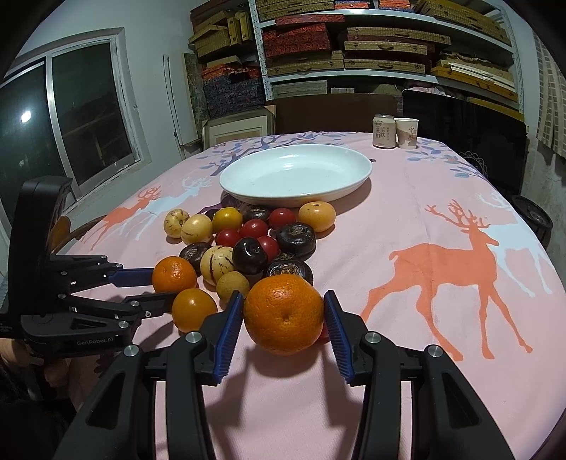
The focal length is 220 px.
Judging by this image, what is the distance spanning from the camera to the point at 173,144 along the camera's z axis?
1.405m

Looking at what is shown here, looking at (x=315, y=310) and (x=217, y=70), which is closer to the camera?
(x=315, y=310)

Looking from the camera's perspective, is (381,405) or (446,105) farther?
(446,105)

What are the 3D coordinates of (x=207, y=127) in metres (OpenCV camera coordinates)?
(-0.627, -0.931, 1.527)

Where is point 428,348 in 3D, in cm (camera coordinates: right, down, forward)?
(5.5, 4.1, 6.2)

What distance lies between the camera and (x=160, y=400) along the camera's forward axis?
109 millimetres

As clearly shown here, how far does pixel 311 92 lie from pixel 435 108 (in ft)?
2.705

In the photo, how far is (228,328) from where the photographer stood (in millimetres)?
84

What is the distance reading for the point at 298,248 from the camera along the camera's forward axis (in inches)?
8.23

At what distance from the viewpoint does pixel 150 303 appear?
140 mm

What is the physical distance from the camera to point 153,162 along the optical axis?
1293mm

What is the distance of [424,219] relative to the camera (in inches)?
9.34

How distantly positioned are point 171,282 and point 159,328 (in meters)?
0.047

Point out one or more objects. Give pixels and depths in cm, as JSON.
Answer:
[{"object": "paper cup", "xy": [407, 132], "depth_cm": 45.9}, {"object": "can", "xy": [384, 131], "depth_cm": 47.4}]

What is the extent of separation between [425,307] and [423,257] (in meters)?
0.063

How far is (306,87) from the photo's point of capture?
1.214 m

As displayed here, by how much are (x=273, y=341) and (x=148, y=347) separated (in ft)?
0.422

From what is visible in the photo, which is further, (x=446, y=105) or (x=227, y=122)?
(x=227, y=122)
